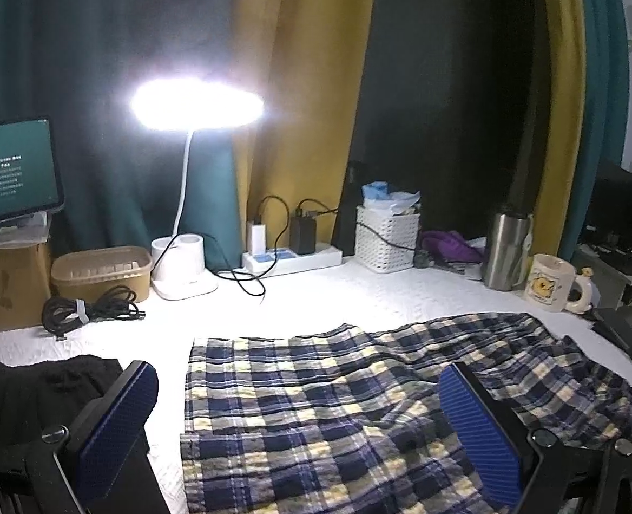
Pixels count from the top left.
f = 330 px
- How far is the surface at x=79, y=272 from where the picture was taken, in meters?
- I'd say 0.388m.
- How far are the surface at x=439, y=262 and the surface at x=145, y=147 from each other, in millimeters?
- It comes to 604mm.
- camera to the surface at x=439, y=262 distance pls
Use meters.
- Roughly 0.684m.
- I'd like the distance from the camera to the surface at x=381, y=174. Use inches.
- It's about 29.8in away.
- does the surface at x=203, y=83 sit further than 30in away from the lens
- No
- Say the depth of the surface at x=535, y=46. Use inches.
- About 26.8in from the camera.
